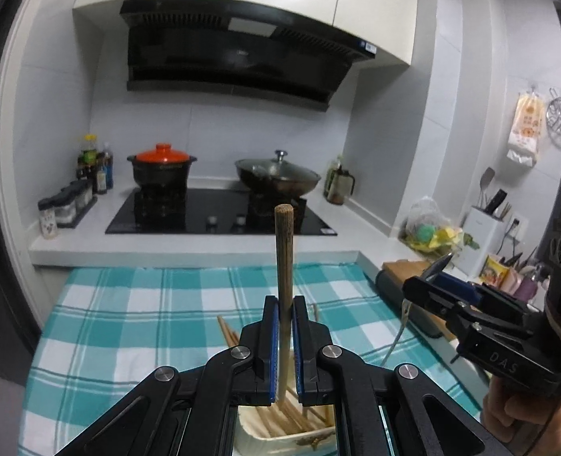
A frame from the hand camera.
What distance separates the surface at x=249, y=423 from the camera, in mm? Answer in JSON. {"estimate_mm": 276}
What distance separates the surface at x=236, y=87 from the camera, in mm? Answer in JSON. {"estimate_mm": 872}
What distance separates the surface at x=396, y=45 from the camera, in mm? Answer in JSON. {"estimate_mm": 683}
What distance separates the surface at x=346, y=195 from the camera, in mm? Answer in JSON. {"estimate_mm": 1177}
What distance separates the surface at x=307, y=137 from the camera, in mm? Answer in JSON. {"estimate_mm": 1149}
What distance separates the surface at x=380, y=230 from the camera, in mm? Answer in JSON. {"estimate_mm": 964}
